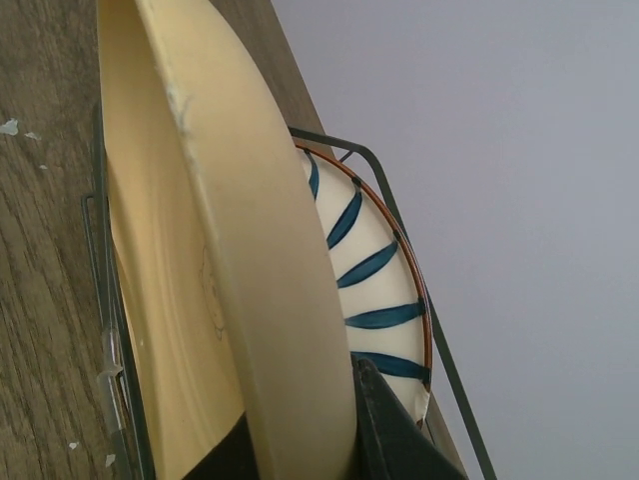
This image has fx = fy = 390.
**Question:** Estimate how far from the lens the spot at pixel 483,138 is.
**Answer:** Its depth is about 414 millimeters.

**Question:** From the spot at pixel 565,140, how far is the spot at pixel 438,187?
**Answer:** Approximately 133 millimeters.

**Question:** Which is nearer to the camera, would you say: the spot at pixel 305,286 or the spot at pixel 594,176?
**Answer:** It's the spot at pixel 305,286.

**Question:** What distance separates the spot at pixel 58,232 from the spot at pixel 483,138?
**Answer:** Looks like 398 millimeters.

